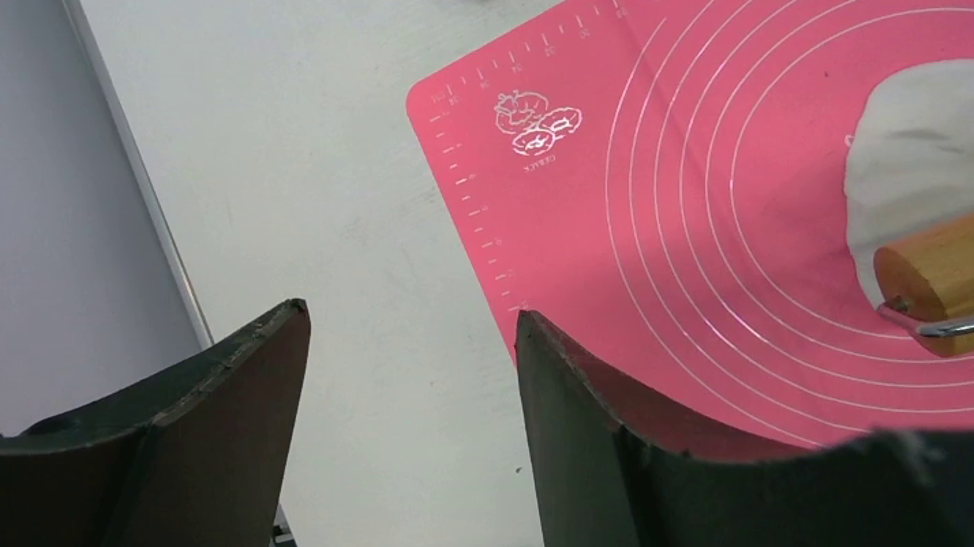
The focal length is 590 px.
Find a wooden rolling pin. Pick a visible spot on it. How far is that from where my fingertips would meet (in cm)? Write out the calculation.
Where the fingertips would meet: pixel (408, 320), depth ≈ 14.9 cm
Wooden rolling pin: pixel (940, 269), depth ≈ 22.2 cm
Ahead = object depth − fingertip depth = 22.2 − 14.9 = 7.3 cm
Right of the fingertips ≈ 20.0 cm
Down from the fingertips ≈ -1.1 cm
Total distance = √(ahead² + right² + down²) = √(7.3² + 20.0² + (-1.1)²) = 21.3 cm
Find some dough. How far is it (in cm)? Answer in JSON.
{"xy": [928, 160], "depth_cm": 25.9}
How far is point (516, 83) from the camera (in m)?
0.320
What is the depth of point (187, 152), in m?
0.402
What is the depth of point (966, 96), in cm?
25.2
